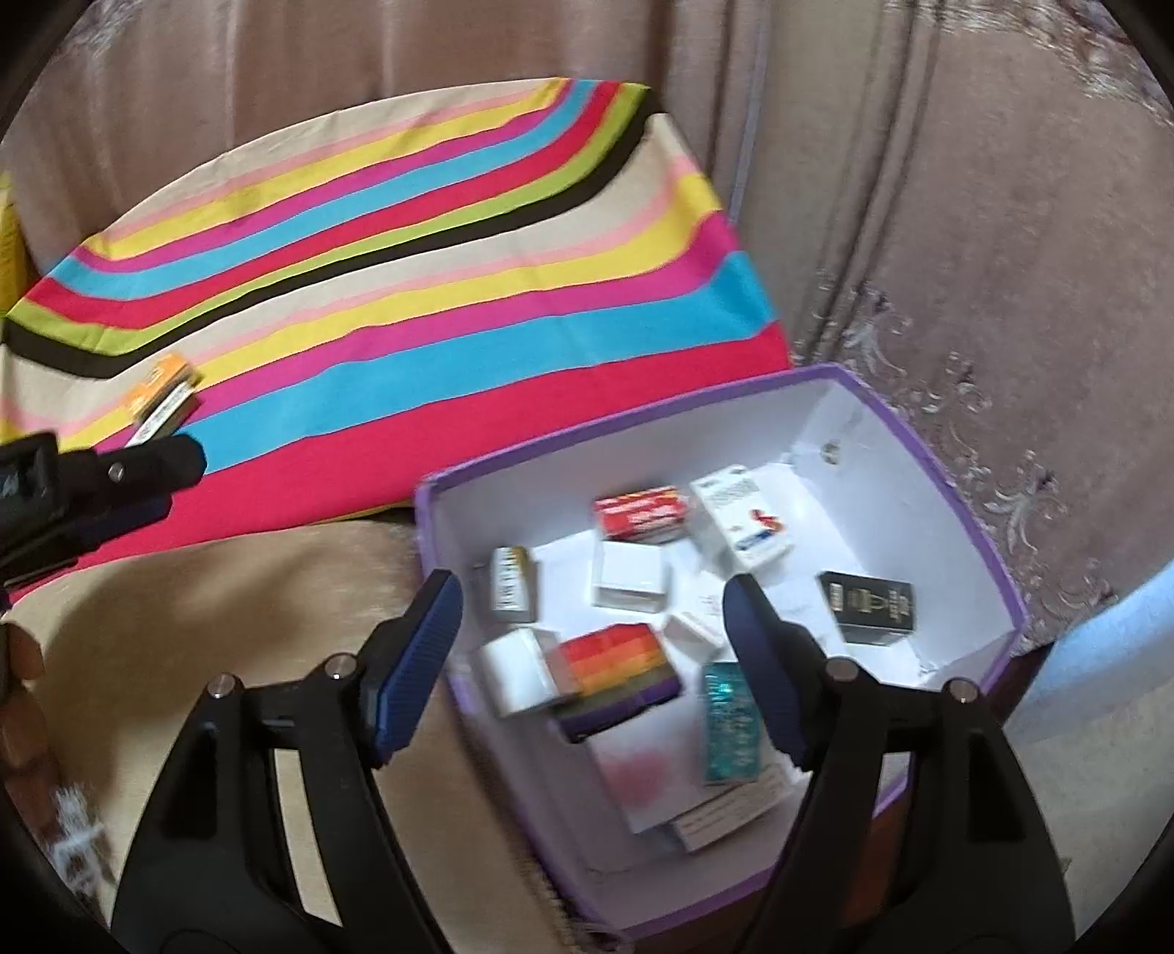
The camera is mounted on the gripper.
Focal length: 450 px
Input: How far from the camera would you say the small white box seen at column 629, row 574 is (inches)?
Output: ~10.9 inches
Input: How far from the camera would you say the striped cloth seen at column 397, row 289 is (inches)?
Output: ~14.0 inches
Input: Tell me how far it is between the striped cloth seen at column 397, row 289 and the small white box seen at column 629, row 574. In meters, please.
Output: ~0.308 meters
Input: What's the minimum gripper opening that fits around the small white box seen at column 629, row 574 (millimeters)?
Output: ~48 millimeters
